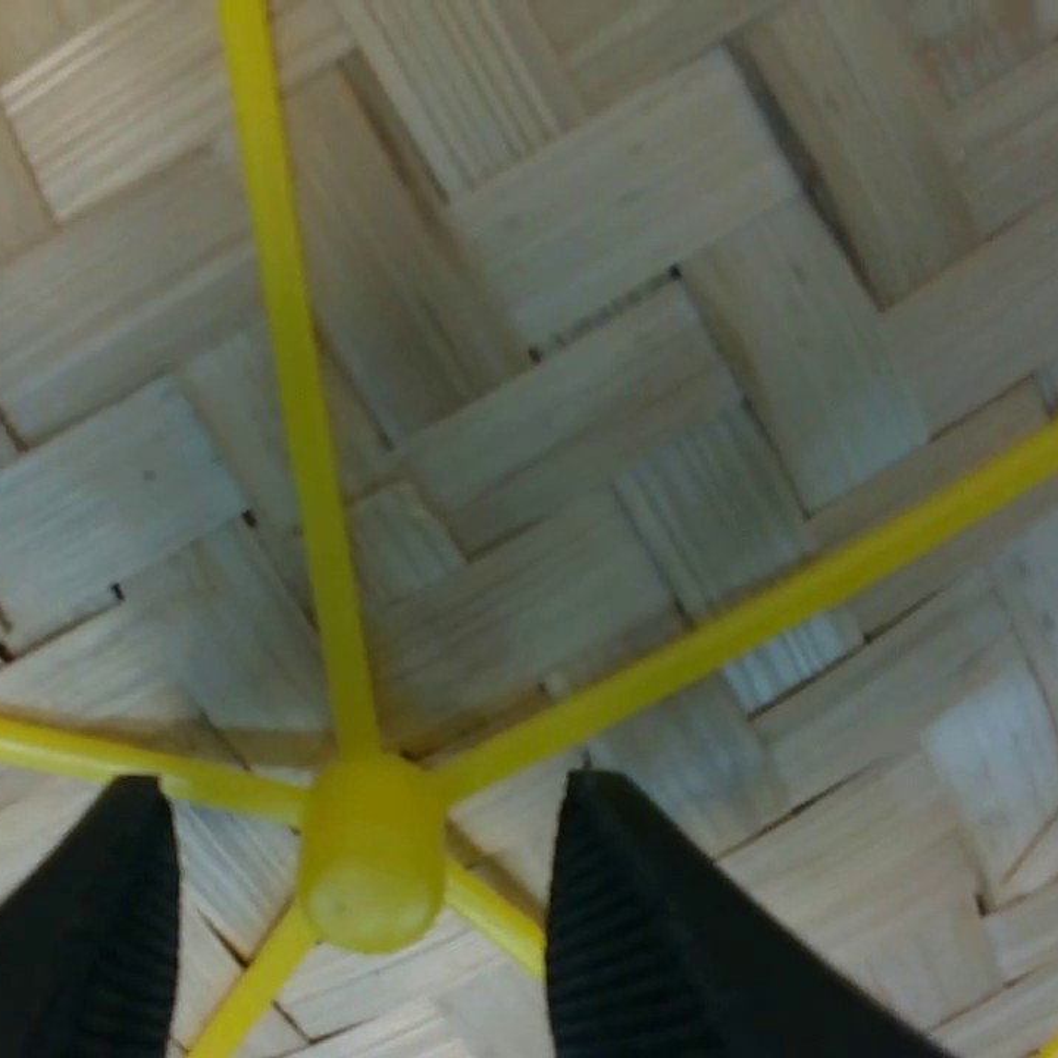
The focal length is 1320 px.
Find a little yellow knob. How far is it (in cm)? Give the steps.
Position in the image: (372, 879)
Edges: (371, 756), (371, 954)
Size in the image = 954 - 756 = 198 px
Real size ≈ 1.9 cm
Depth = focal length * real size / size in the image = 1320 * 1.9 / 198 = 12.7 cm
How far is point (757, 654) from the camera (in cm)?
13.5
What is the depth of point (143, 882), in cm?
9.9
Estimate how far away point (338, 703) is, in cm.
13.6
